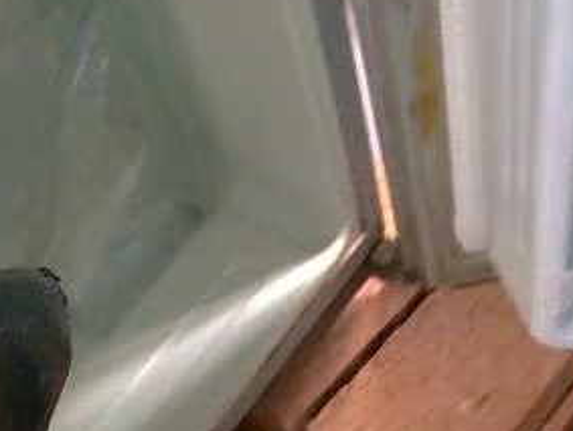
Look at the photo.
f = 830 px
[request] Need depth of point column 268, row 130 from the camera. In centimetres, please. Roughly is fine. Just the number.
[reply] 43
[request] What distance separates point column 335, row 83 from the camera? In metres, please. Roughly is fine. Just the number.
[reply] 0.37
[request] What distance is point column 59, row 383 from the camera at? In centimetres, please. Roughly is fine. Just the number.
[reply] 9
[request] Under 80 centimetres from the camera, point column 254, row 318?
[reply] yep
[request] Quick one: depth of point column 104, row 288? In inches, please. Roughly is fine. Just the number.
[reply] 17
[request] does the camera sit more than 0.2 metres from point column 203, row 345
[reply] yep
